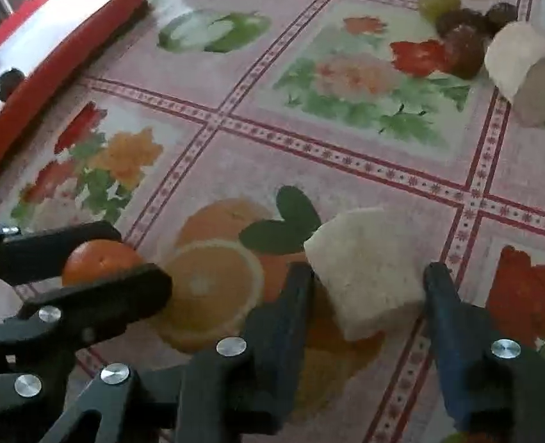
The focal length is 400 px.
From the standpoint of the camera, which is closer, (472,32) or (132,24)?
(472,32)

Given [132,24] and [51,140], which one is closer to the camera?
[51,140]

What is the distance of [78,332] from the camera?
102 mm

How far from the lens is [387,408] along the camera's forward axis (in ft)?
0.36

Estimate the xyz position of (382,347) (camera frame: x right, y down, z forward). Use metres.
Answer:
(0.033, 0.041, 0.118)

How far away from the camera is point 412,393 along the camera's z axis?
0.357ft

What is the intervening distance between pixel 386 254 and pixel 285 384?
0.164 ft

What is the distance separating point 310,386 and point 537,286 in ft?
0.27

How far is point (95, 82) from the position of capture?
238 millimetres

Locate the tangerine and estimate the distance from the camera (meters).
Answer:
(98, 261), 0.132 meters

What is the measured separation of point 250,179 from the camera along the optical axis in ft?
0.54

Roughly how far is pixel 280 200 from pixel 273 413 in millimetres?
95

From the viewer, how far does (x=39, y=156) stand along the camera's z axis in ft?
0.71

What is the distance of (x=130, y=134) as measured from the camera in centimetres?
19.9

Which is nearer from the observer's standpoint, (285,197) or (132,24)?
(285,197)

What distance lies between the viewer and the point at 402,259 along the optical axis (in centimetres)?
10.9

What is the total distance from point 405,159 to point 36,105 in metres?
0.24

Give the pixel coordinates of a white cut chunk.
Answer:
(361,258)

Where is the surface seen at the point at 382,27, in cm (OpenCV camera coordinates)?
(5.7, -10.7, 19.3)
